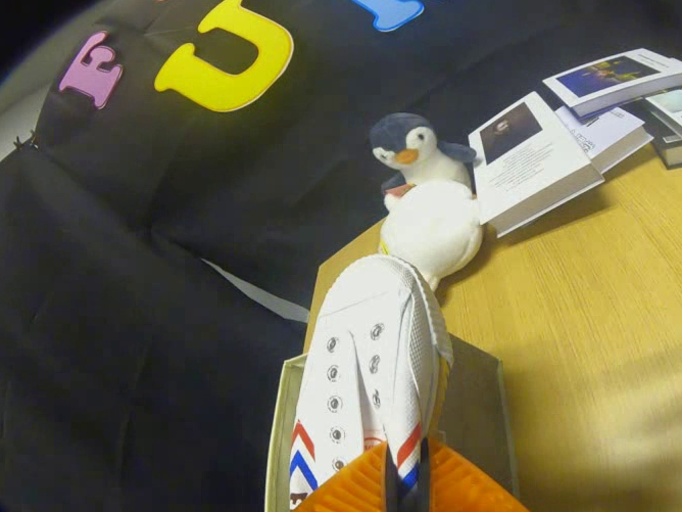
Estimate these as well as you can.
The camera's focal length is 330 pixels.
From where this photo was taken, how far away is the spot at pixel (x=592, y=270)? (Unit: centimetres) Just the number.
28.7
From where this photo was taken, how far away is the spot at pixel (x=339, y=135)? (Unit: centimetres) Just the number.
73.1
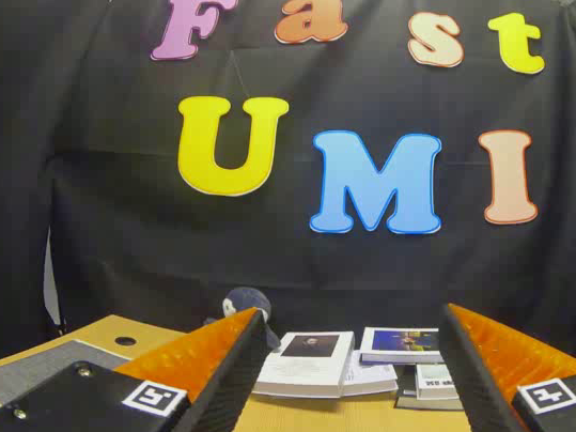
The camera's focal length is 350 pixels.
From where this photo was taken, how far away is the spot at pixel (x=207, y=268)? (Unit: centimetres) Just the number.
98.3
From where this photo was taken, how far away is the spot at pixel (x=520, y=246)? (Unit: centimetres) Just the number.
82.8
